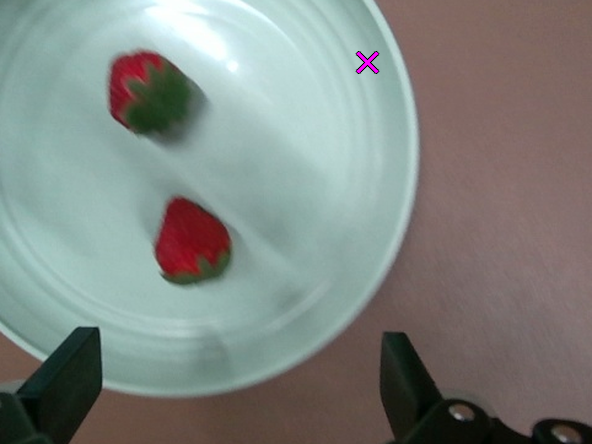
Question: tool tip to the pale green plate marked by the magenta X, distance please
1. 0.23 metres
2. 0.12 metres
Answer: 2. 0.12 metres

